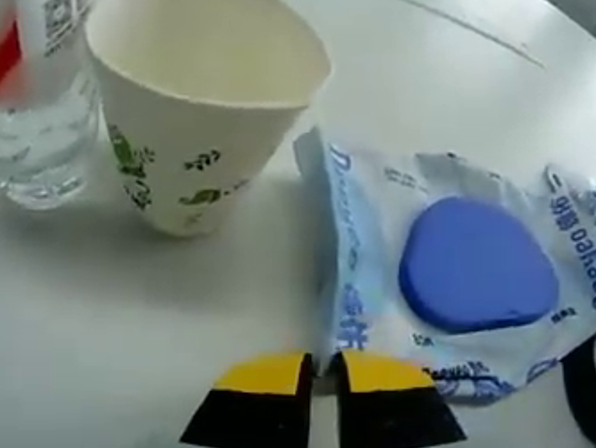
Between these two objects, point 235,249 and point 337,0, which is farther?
point 337,0

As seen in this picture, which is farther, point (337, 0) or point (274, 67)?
point (337, 0)

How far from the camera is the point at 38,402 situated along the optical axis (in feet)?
0.33

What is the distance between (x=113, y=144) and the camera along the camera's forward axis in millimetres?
110

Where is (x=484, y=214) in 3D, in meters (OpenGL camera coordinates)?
(0.100, 0.004, -0.186)

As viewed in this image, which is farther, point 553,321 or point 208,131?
point 553,321

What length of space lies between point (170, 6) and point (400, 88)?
0.616 ft

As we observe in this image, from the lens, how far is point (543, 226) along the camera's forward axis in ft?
0.69

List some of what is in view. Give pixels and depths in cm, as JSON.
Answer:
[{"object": "wipes pack", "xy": [466, 278], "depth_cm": 16.4}, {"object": "paper cup", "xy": [197, 119], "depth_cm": 8.6}]

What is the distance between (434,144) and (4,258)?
24.6cm

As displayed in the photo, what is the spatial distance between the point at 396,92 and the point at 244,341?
19.8 cm

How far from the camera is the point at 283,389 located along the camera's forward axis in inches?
3.64

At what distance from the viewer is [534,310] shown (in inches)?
6.64

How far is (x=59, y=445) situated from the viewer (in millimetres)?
95

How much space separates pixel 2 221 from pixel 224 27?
0.397 feet

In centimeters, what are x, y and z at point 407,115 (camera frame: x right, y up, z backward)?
(7.3, 7.2, -23.8)

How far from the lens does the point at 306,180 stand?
18.1 cm

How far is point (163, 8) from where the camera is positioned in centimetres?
10.6
